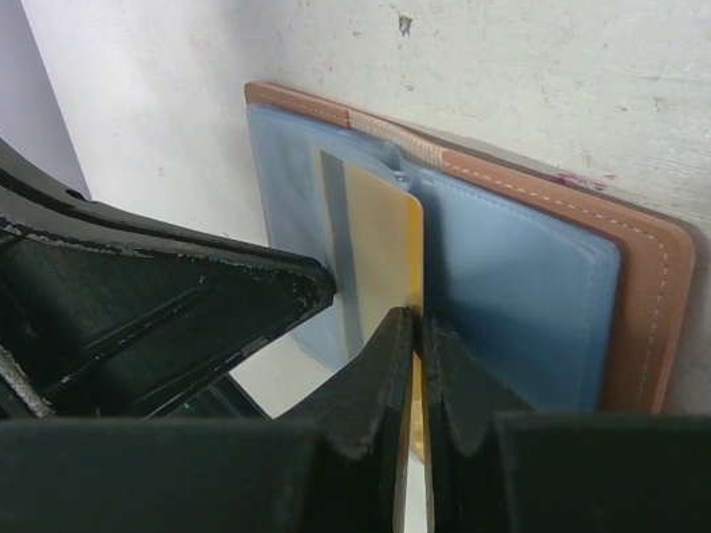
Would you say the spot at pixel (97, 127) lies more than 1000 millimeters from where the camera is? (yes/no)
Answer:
no
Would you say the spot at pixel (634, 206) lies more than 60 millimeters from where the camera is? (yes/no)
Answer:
yes
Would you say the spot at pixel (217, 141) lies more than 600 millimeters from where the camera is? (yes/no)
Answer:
no
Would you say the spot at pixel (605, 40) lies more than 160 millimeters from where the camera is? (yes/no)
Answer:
no
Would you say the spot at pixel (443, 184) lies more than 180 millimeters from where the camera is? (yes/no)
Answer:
no
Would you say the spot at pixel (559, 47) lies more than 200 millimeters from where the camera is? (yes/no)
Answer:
no
